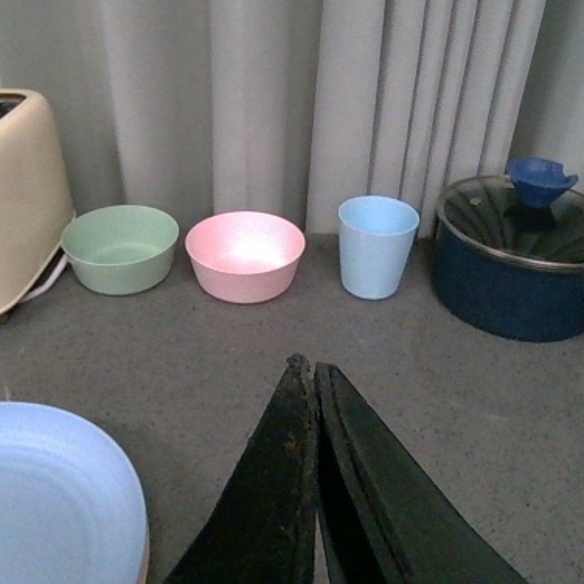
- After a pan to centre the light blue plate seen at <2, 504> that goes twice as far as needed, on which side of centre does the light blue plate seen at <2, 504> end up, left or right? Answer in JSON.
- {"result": "right"}
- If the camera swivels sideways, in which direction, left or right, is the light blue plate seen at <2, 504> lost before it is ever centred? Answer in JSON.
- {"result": "right"}
